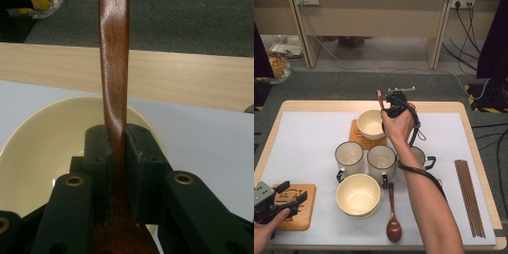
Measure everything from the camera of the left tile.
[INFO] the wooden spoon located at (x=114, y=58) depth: 0.094 meters
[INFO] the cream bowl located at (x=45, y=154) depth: 0.188 meters
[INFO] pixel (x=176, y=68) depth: 0.294 meters
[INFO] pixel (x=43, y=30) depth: 1.393 meters
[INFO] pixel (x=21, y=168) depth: 0.170 meters
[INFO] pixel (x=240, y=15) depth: 1.226 meters
